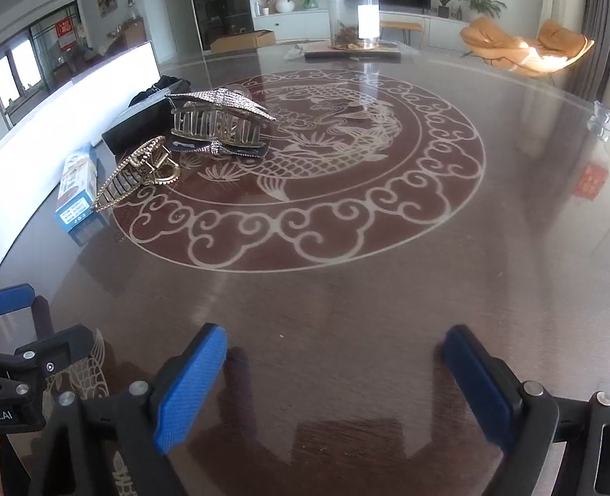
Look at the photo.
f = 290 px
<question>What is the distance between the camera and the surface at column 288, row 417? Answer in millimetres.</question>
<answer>102</answer>
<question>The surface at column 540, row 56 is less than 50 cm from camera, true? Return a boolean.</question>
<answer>false</answer>
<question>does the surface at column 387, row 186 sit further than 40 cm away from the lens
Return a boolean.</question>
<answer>false</answer>
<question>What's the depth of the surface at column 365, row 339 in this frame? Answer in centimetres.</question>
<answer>11.9</answer>
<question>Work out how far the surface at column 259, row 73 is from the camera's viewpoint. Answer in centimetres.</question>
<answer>37.5</answer>
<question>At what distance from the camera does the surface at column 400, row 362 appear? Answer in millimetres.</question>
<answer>110</answer>
